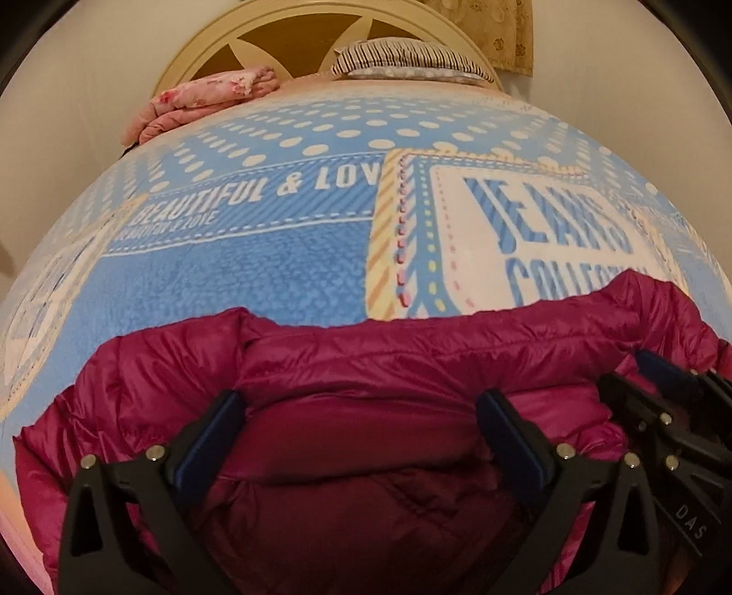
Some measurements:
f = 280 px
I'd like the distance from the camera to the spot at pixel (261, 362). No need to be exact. That's 0.10 meters.
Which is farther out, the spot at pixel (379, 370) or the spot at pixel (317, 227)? The spot at pixel (317, 227) is further.
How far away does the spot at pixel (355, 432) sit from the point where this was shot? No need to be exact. The camera is 0.09 meters from the spot at pixel (355, 432).
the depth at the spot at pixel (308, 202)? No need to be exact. 0.20 meters, roughly.
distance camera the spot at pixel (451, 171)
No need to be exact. The depth is 0.23 meters.
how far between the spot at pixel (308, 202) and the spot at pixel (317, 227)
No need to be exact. Roughly 0.04 meters.
